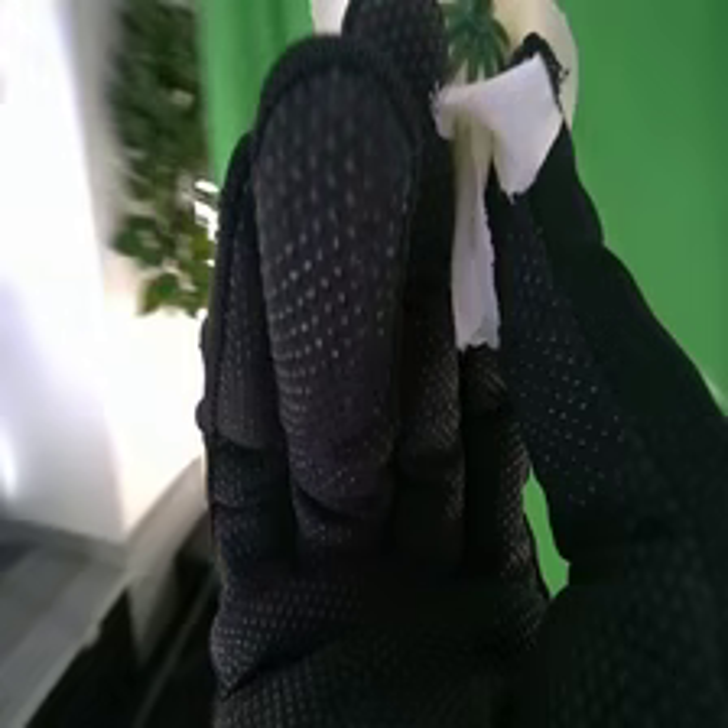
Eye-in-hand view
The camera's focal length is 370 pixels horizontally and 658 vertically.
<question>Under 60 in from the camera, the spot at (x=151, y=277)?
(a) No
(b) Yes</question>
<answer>(a)</answer>
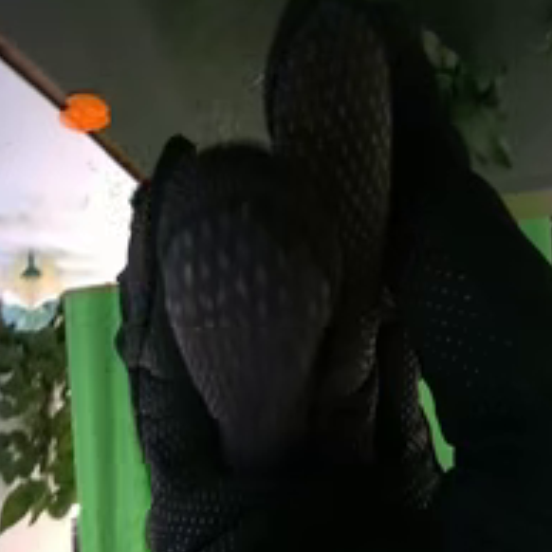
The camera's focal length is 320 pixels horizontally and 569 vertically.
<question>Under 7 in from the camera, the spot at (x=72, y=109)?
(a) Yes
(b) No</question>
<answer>(a)</answer>
